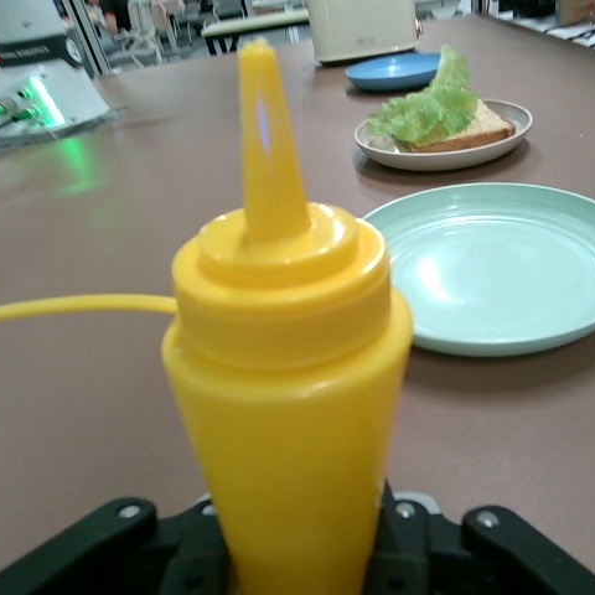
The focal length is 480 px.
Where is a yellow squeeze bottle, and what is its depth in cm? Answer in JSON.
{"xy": [289, 337], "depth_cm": 7.4}
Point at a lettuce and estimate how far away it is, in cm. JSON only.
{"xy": [420, 118], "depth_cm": 52.4}
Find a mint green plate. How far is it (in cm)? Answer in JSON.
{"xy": [508, 269], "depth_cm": 32.6}
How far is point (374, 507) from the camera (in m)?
0.10
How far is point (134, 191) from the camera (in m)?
0.57
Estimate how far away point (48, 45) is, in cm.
84.0
